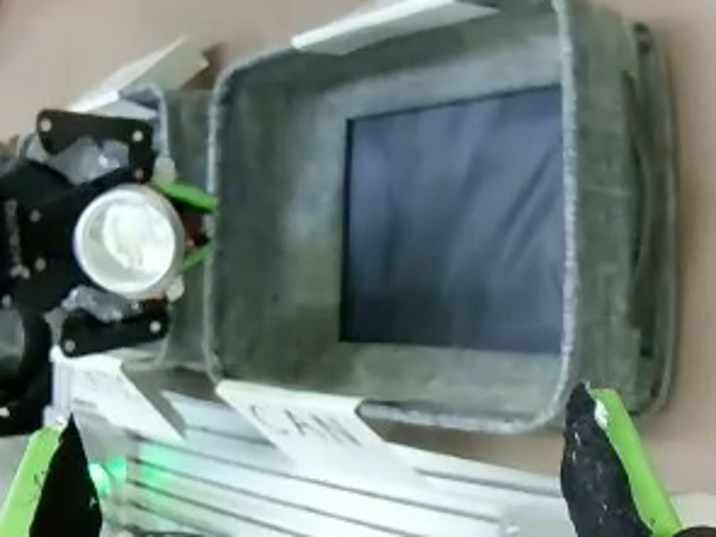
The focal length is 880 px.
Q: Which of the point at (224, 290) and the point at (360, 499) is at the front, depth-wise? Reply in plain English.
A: Going with the point at (224, 290).
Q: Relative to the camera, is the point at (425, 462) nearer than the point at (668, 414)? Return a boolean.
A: false
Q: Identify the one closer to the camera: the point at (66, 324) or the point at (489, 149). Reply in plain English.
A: The point at (66, 324).
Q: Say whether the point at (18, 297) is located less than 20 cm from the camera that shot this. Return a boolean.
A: false
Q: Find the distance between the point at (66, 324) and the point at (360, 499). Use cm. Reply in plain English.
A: About 44 cm.
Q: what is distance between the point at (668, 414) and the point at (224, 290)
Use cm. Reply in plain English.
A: Estimated: 30 cm.
